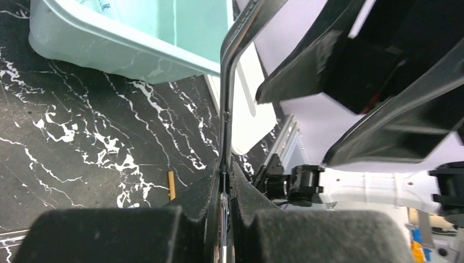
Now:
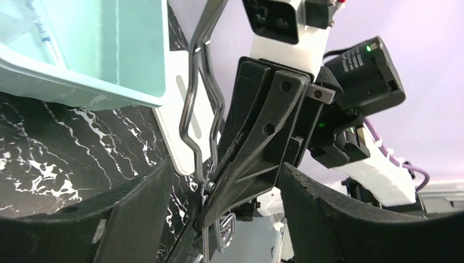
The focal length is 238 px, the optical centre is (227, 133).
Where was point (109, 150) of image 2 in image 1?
[166, 125]
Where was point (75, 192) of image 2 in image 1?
[136, 167]
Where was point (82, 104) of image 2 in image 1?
[142, 76]
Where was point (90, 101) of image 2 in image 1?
[150, 72]
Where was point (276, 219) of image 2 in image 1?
[327, 206]
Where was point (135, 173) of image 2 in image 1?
[192, 151]
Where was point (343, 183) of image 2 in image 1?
[429, 171]
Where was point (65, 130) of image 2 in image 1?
[126, 103]
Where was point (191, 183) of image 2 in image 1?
[245, 164]
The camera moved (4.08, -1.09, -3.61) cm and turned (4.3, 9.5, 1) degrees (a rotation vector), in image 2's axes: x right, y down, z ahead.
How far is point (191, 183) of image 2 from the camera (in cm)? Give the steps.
Match in image 1: (245, 164)
Lens distortion: small
Without the rotation = (245, 164) rotated by (-4.3, -9.5, -1) degrees = (206, 182)
Shift in x = 206 - 191 = 15 px
Pixels from centre = 206 - 227 = -21 px
Depth = (focal length · move right - pixels from centre · move ahead) / shift = (238 · 4.08 - (-21) · (-3.61)) / 15 = (971.04 - 75.81) / 15 = 895.23 / 15 = 59.7 cm
